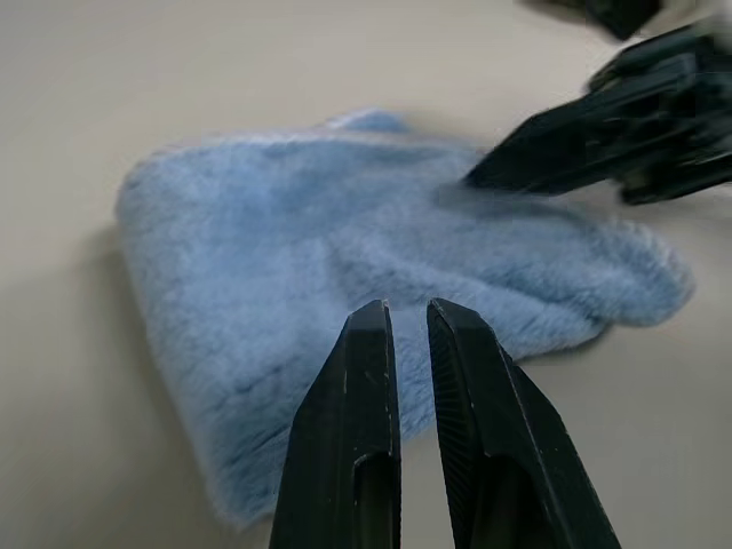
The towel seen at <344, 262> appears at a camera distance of 16.0 centimeters.
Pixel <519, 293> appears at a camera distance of 15.8 centimeters.
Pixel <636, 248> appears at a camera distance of 16.9 centimeters.
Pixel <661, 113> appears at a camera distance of 15.0 centimeters.
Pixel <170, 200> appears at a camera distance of 14.6 centimeters.
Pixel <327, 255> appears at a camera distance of 16.3 centimeters.
